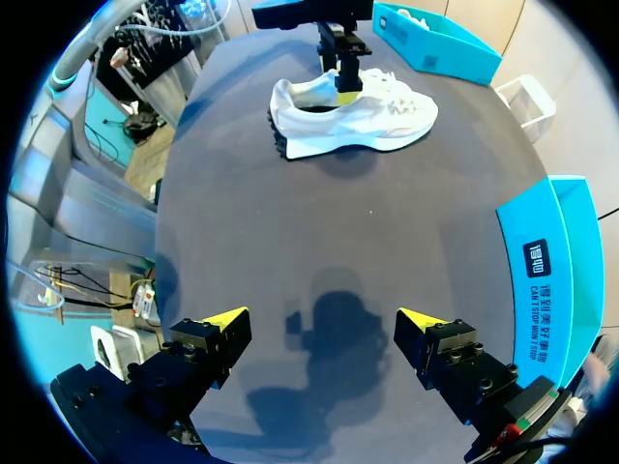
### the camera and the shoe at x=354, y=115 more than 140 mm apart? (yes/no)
Yes

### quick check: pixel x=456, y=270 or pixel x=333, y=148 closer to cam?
pixel x=456, y=270

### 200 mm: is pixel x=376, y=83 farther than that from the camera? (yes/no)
Yes

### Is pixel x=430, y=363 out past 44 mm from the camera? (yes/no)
Yes

